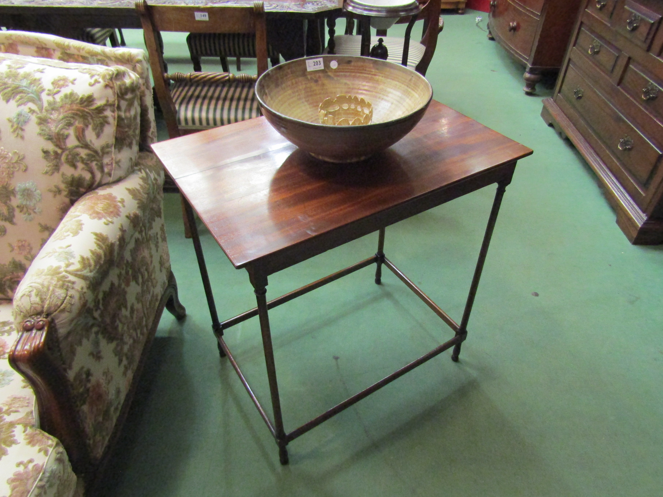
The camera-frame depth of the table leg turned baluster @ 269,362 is 49.1 in.
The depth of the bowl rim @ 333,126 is 42.4 in.
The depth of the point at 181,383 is 65.3 in.
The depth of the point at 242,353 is 69.0 in.
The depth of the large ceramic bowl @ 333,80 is 53.5 in.
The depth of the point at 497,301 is 75.9 in.
